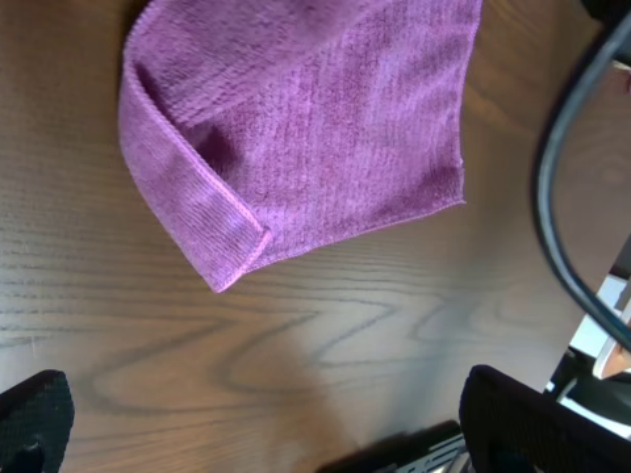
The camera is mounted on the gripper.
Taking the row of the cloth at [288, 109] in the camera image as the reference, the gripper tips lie below it.
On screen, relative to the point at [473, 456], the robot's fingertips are higher.
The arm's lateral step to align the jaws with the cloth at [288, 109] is 2 centimeters right.
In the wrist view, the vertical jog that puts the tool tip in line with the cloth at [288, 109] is 3 centimeters up.
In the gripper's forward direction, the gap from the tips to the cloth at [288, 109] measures 18 centimeters.
